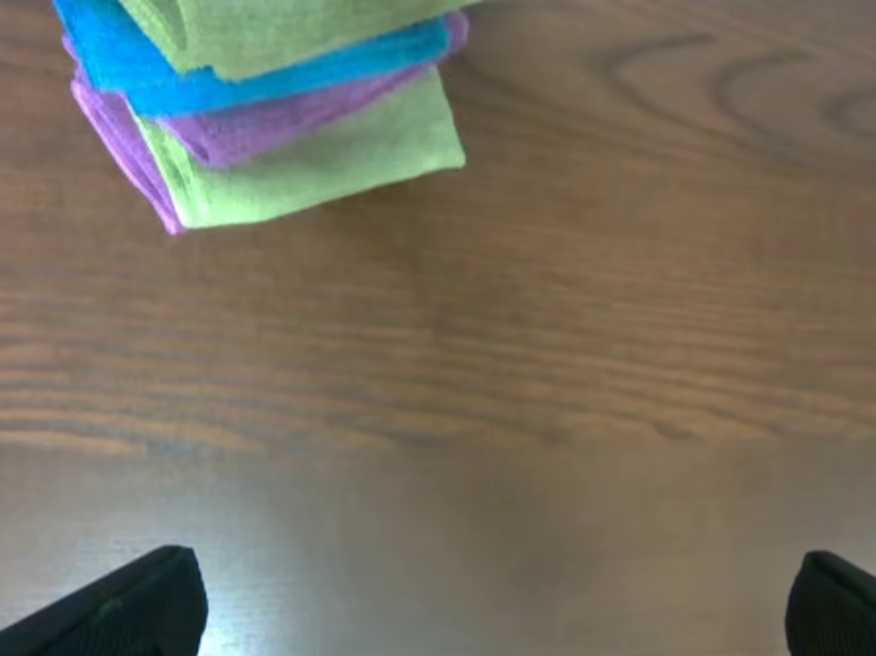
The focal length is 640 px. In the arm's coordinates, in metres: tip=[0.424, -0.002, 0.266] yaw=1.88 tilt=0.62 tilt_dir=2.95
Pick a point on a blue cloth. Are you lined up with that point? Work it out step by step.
Blue cloth: pixel (152, 73)
Spot straight below the gripper: (327, 451)
Error right in the picture ≈ -0.081 m
Error up in the picture ≈ 0.157 m
Picture right, in the arm's axes = (cos(yaw), sin(yaw)) = (cos(1.88), sin(1.88)) = (-0.304, 0.953)
Picture up, in the arm's axes = (-sin(yaw), cos(yaw)) = (-0.953, -0.304)
Move = error right × picture right + error up × picture up = -0.081 × (-0.304, 0.953) + 0.157 × (-0.953, -0.304) = (-0.125, -0.125) m
Goal = tip + move = (0.424, -0.002) + (-0.125, -0.125) = (0.299, -0.127) m
Distance to move = √((-0.125)² + (-0.125)²) = 0.177 m
Lined up (within 0.02 m)? 0.177 ≥ 0.02, so no
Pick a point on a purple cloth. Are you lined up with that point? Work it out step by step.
Purple cloth: pixel (281, 120)
Spot straight below the gripper: (327, 451)
Error right in the picture ≈ -0.031 m
Error up in the picture ≈ 0.155 m
Picture right, in the arm's axes = (cos(yaw), sin(yaw)) = (cos(1.88), sin(1.88)) = (-0.304, 0.953)
Picture up, in the arm's axes = (-sin(yaw), cos(yaw)) = (-0.953, -0.304)
Move = error right × picture right + error up × picture up = -0.031 × (-0.304, 0.953) + 0.155 × (-0.953, -0.304) = (-0.138, -0.077) m
Goal = tip + move = (0.424, -0.002) + (-0.138, -0.077) = (0.286, -0.079) m
Distance to move = √((-0.138)² + (-0.077)²) = 0.158 m
Lined up (within 0.02 m)? 0.158 ≥ 0.02, so no
